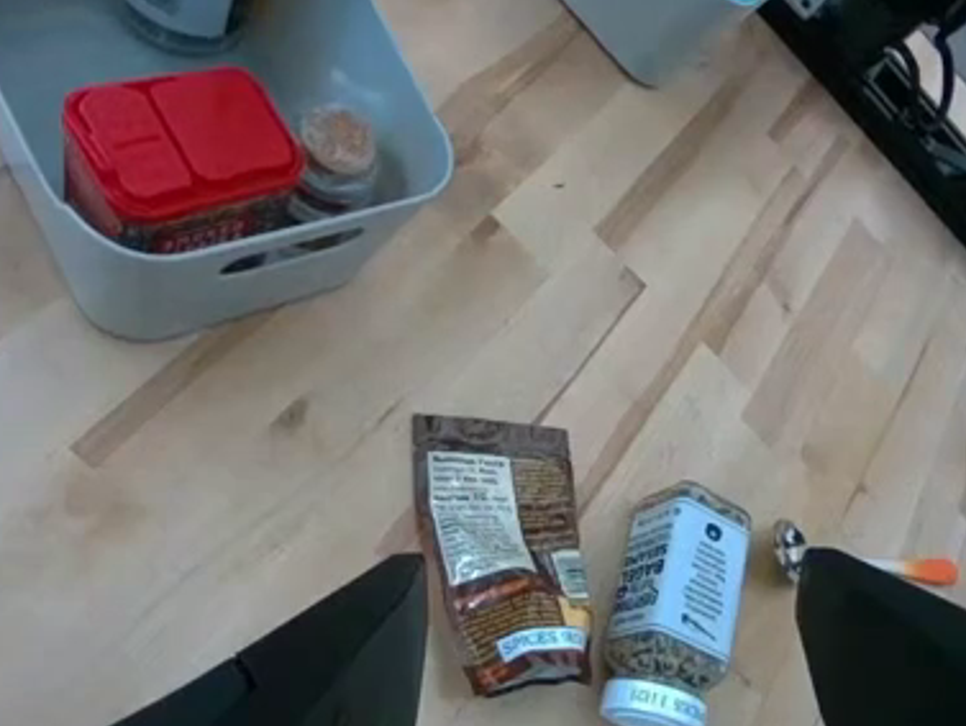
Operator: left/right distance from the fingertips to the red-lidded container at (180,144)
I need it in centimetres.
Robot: Left: 12.5 centimetres
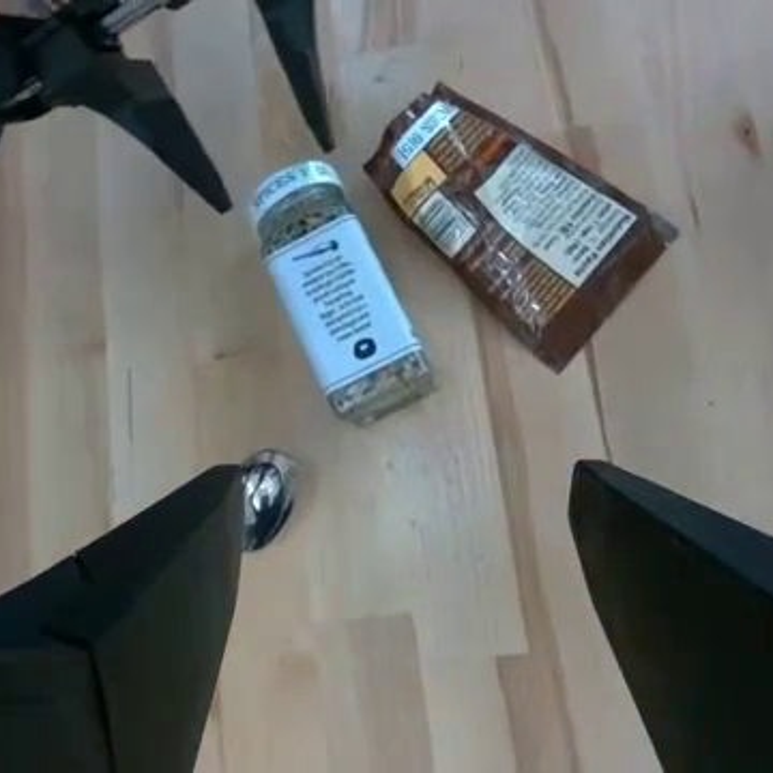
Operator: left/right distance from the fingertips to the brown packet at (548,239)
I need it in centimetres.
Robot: Right: 7.1 centimetres
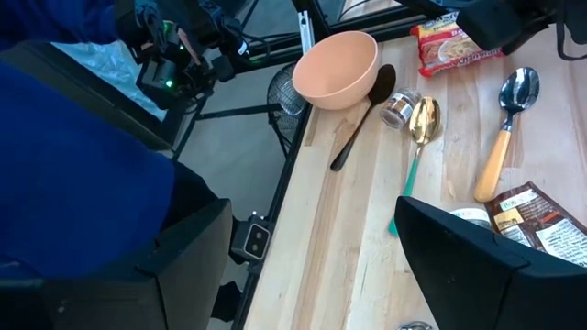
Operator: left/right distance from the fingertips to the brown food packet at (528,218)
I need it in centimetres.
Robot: Right: 22.2 centimetres
